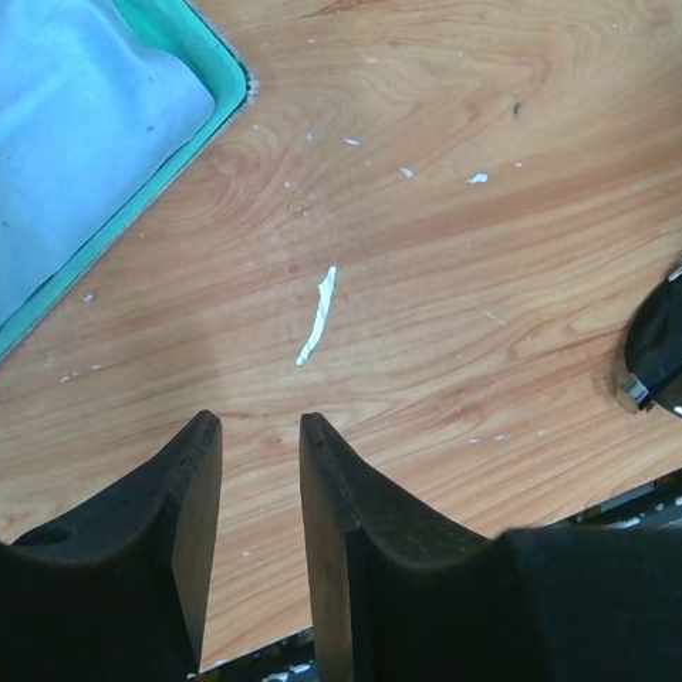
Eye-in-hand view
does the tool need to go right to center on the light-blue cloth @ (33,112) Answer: Nope.
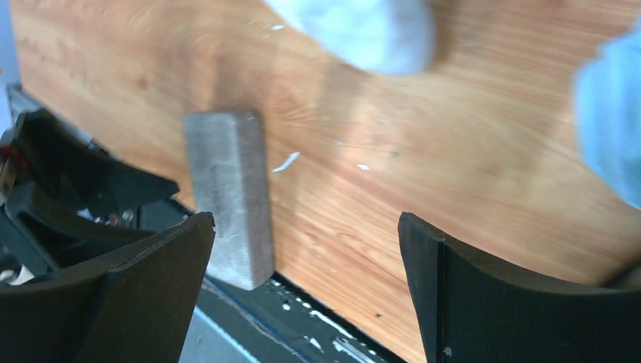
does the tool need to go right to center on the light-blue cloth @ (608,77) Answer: Yep.
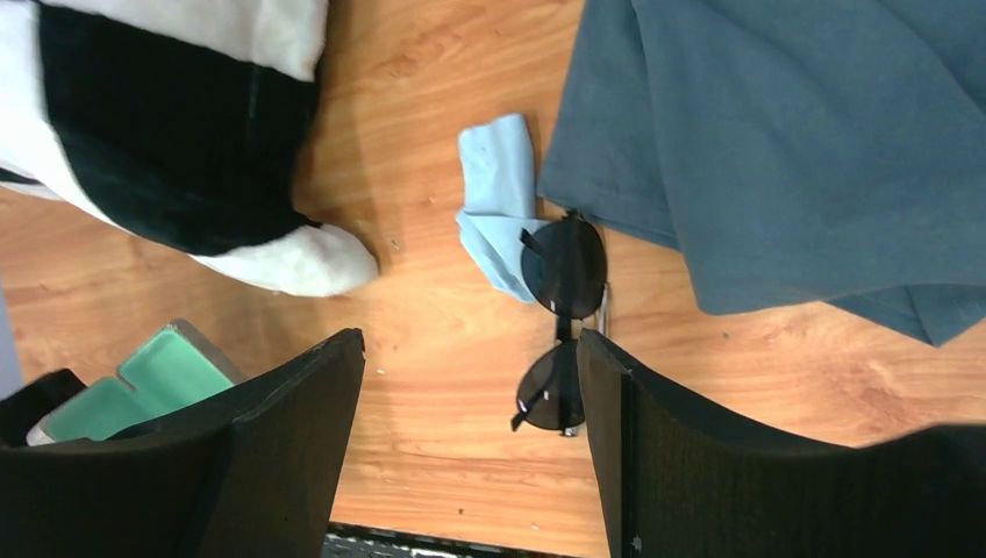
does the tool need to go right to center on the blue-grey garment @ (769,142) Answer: Yep.
